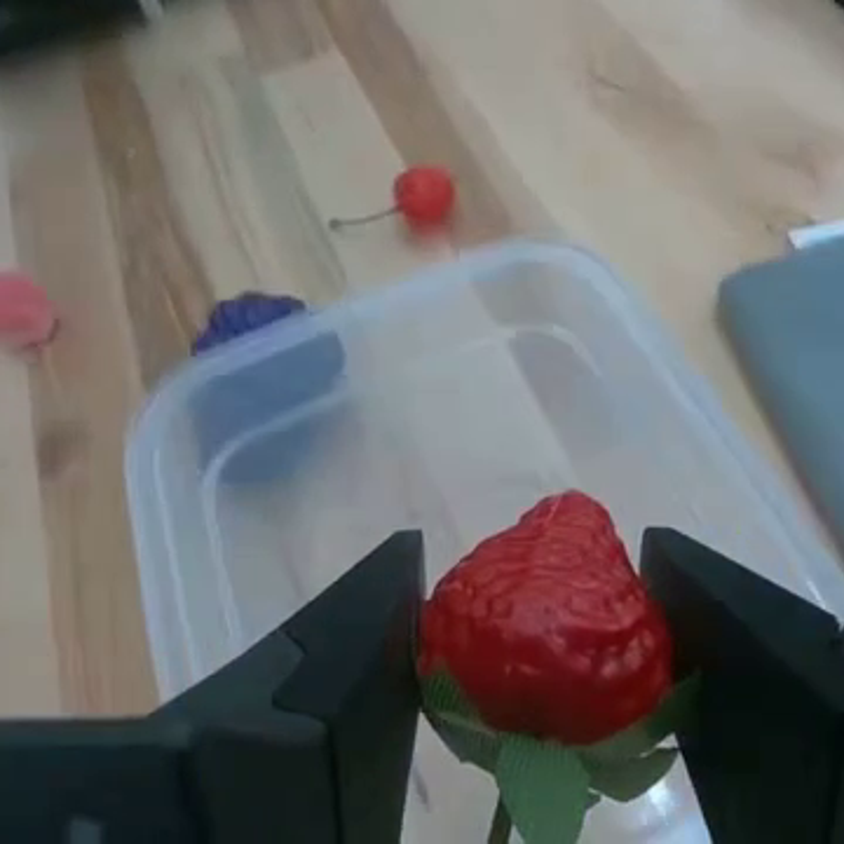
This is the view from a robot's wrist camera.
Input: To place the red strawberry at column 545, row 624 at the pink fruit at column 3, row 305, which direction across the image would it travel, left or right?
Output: Left
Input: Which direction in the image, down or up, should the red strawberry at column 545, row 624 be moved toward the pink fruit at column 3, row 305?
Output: Up
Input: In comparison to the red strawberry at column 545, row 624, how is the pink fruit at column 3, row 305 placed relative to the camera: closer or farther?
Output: Farther
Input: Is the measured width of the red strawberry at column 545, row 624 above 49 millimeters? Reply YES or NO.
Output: NO
